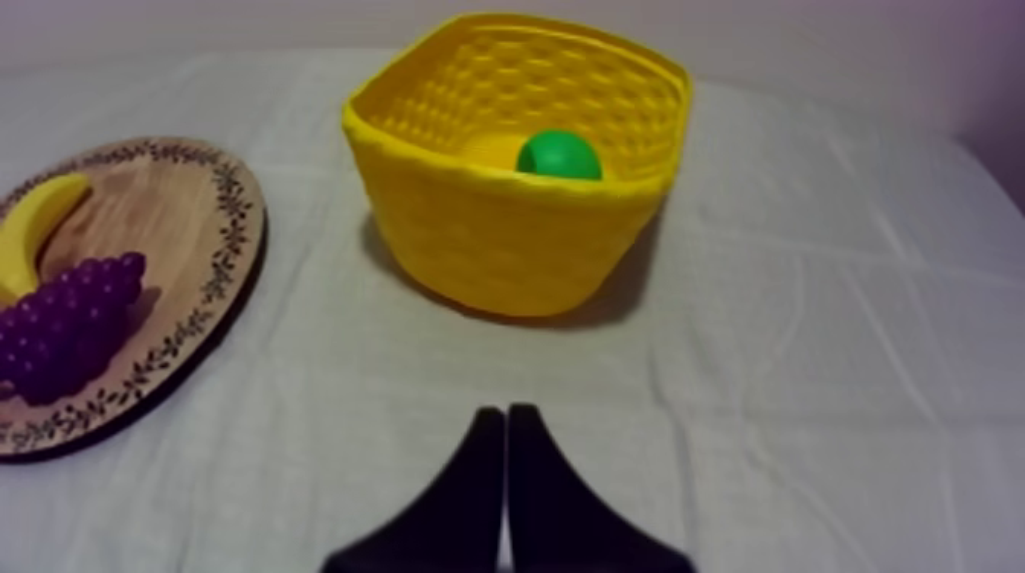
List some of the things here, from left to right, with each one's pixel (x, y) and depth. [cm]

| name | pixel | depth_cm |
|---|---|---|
| yellow banana | [32, 220] | 32.1 |
| purple grape bunch | [63, 336] | 24.6 |
| round wooden plate | [192, 209] | 37.4 |
| yellow basket | [435, 137] | 41.9 |
| green ball | [552, 153] | 37.5 |

